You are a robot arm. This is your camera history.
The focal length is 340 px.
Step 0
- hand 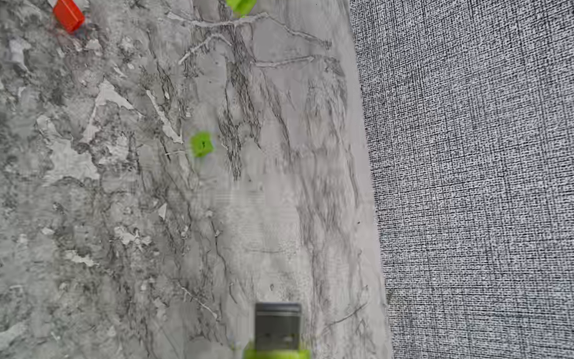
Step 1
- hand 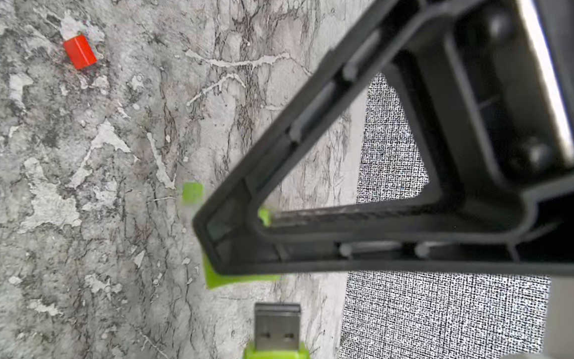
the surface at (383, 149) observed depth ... 64 cm
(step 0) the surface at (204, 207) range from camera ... 31 cm
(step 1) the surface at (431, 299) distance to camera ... 56 cm
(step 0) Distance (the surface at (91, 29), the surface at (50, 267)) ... 17 cm
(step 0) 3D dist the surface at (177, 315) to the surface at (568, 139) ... 56 cm
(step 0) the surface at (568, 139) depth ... 49 cm
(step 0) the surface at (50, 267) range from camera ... 21 cm
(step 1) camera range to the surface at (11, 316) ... 20 cm
